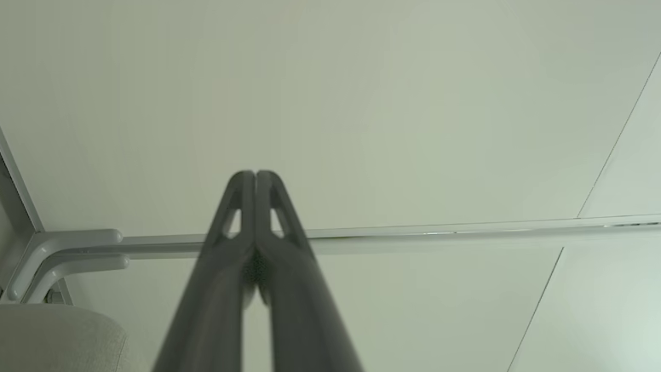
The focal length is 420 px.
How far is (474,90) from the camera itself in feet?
2.508

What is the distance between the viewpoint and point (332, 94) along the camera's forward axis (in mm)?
730

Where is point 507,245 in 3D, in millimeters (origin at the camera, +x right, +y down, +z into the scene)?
(386, 130, 998)

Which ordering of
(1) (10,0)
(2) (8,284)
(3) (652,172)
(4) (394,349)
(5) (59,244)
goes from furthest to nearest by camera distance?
(4) (394,349), (3) (652,172), (5) (59,244), (2) (8,284), (1) (10,0)

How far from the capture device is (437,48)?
0.705 m

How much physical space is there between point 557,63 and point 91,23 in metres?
0.776

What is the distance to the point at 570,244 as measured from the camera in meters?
1.017

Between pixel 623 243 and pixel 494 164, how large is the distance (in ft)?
1.399

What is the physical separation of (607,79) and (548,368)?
93.0 cm

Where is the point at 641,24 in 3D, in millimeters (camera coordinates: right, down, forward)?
(511, -268, 730)

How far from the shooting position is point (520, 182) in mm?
914

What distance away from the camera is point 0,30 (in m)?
0.561

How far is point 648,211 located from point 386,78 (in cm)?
71.7

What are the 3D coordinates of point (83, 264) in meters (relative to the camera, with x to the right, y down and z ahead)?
(-0.550, 0.179, 0.870)

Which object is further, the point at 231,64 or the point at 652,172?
the point at 652,172

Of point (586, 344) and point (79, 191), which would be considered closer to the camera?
point (79, 191)

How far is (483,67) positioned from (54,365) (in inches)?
31.53

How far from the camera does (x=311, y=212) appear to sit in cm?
88.6

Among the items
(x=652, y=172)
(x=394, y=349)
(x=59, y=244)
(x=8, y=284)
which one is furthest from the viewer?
(x=394, y=349)

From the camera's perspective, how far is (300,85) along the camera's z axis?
710 millimetres

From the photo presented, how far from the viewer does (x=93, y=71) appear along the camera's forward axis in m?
0.630

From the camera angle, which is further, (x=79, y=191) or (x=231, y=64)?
(x=79, y=191)

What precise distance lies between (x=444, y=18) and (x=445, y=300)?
70.0cm
